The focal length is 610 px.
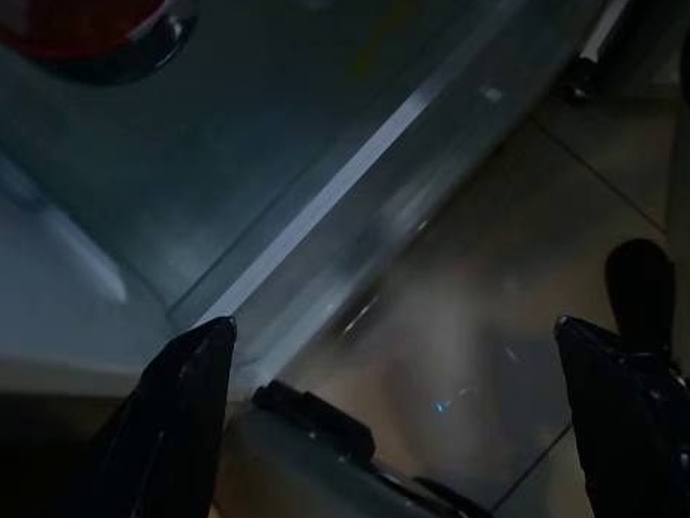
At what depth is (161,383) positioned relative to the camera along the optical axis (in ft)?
0.276

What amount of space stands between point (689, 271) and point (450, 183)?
8.84 inches

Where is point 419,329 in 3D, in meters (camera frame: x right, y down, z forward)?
(0.079, 0.075, 0.643)

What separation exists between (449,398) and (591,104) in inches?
14.18

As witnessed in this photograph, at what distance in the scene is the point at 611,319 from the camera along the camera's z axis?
0.631 meters

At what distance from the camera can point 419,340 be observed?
641 mm

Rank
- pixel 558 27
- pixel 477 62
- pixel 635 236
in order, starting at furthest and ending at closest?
pixel 635 236 → pixel 558 27 → pixel 477 62

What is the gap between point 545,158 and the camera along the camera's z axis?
0.673 meters

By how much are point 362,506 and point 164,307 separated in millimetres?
252

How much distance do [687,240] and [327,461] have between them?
0.400 m

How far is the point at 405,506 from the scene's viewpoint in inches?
8.64

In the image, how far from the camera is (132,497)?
6.6 centimetres

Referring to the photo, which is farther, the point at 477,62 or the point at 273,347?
the point at 273,347

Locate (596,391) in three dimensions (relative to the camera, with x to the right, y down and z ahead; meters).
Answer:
(0.039, 0.020, 0.092)

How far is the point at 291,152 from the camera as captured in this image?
0.450 m

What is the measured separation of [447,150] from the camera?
1.722ft

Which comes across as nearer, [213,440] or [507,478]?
[213,440]

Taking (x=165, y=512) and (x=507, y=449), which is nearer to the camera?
(x=165, y=512)

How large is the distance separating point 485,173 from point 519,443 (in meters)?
0.290

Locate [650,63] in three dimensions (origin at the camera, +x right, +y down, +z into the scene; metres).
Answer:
(0.277, -0.177, 0.549)

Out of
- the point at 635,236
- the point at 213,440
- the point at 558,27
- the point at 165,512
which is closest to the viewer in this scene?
the point at 165,512

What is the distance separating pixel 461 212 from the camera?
0.666 meters

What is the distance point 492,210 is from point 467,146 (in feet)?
0.446
